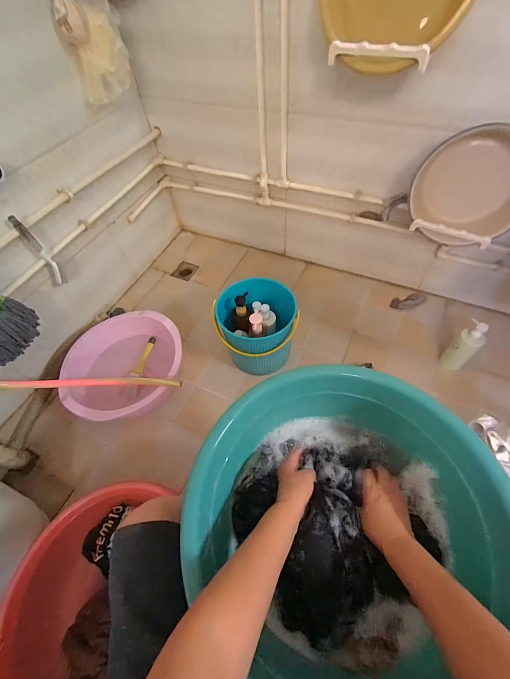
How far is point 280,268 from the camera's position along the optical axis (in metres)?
1.388

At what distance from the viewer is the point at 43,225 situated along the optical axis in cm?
92.5

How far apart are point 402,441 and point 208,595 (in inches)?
15.57

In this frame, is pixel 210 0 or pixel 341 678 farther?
pixel 210 0

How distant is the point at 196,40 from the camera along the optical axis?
0.915 metres

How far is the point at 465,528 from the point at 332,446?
217 mm

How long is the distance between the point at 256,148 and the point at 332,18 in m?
0.411

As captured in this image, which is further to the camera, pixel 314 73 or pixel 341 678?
pixel 314 73

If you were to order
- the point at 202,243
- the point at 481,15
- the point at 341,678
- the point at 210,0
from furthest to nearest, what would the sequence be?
the point at 202,243, the point at 210,0, the point at 481,15, the point at 341,678

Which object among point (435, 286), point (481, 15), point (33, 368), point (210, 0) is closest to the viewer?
point (481, 15)

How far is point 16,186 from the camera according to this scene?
84.3cm

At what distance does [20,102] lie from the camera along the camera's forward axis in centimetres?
80.2

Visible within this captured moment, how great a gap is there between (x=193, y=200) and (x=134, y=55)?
0.516 meters

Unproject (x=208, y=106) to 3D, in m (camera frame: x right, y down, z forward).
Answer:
(-0.161, -0.812, 1.040)

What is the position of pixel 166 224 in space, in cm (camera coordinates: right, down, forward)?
(-43.4, -56.0, 146.1)

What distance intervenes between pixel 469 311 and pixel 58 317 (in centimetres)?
156.7

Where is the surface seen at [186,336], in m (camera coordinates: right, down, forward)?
(-0.280, -0.011, 1.217)

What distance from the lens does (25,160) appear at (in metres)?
0.846

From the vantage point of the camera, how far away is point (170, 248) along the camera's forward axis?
1.505 meters

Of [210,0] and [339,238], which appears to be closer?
[210,0]

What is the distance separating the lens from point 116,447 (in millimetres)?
980

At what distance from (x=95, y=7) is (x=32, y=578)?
1.451 meters

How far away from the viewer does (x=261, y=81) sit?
2.937 feet
